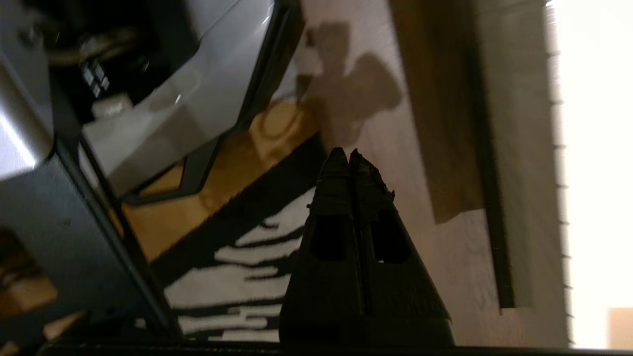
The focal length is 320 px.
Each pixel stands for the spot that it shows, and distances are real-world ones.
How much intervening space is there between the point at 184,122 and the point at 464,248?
56.3 centimetres

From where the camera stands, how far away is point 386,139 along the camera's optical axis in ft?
1.91

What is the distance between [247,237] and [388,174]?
1.135ft

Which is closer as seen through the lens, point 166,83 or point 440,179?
point 166,83

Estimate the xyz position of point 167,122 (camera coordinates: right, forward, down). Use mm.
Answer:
(-219, 461, -82)

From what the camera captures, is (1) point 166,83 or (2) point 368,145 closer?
(1) point 166,83

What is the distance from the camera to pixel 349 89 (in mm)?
559

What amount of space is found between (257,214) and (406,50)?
435 mm

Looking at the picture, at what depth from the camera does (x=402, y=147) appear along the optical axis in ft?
1.90

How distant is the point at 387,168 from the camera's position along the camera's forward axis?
604 millimetres

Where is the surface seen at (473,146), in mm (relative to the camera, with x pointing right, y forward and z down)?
(267, 554, -58)

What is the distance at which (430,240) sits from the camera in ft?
2.12

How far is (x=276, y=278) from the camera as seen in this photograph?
761 mm

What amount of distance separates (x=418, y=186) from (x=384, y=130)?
127 millimetres

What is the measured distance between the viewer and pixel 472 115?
21.18 inches

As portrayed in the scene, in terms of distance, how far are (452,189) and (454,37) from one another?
0.862 feet

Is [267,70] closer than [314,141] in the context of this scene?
Yes

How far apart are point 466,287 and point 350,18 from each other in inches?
22.79

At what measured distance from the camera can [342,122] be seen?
0.59 meters

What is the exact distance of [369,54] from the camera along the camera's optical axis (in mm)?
529

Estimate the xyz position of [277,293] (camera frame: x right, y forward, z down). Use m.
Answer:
(-0.102, 0.780, 0.279)
